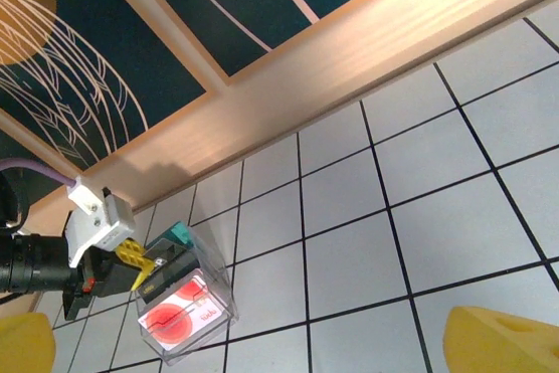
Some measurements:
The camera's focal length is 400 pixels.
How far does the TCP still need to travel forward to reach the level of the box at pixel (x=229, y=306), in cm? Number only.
27.3
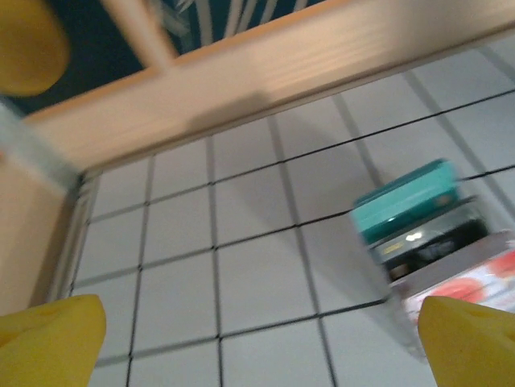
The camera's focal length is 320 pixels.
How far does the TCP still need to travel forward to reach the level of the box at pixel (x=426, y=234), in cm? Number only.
14.2
